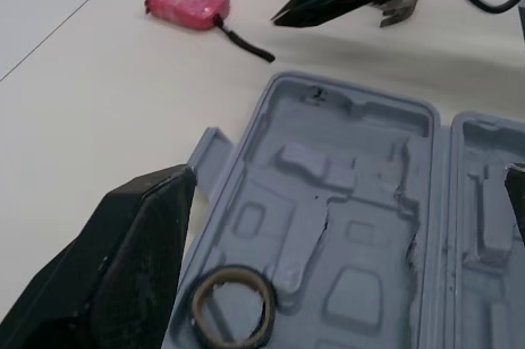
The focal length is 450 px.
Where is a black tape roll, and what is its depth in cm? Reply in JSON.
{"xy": [245, 275], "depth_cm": 22.0}
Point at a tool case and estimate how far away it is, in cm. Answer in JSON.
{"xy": [371, 209], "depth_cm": 26.6}
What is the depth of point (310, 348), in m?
0.210
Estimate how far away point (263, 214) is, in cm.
25.4
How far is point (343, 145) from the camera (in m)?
0.297
